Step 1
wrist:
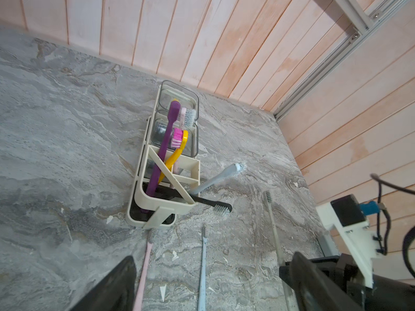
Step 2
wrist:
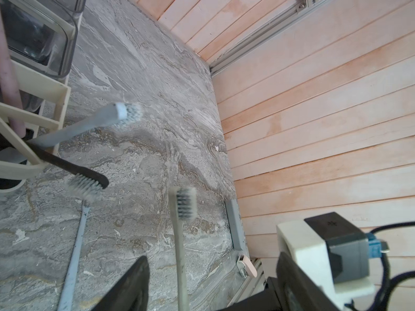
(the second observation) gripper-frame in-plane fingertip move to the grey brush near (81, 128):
Left by 84 millimeters / up by 55 millimeters
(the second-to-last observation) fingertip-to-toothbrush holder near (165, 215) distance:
161 millimeters
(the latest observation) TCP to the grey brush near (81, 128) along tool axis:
46 millimeters
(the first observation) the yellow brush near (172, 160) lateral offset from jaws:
Left by 51 millimeters
